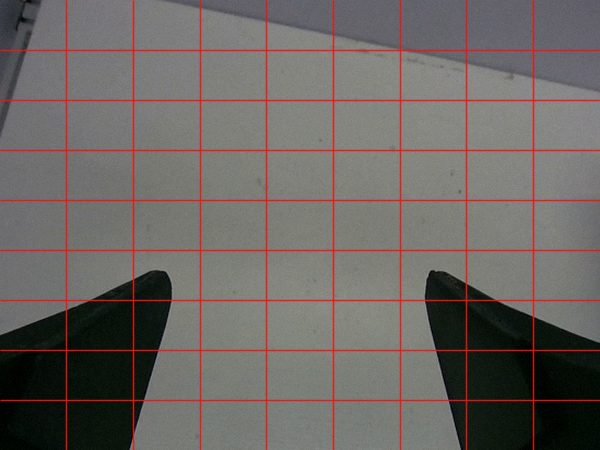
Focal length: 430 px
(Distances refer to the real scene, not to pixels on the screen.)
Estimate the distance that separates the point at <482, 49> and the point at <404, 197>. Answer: 10.1 in or so.
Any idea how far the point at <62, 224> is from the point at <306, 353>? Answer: Just about 11.9 in.
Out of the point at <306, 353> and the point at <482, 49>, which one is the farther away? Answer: It would be the point at <482, 49>.
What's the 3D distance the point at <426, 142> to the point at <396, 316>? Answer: They're about 9.4 in apart.
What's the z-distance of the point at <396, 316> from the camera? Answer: The point at <396, 316> sits about 19.8 in away.
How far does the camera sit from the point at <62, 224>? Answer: Around 18.5 in.
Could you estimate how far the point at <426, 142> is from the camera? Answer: Its depth is about 22.7 in.
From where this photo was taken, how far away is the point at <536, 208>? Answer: It's about 22.7 in away.
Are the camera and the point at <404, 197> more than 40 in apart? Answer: no
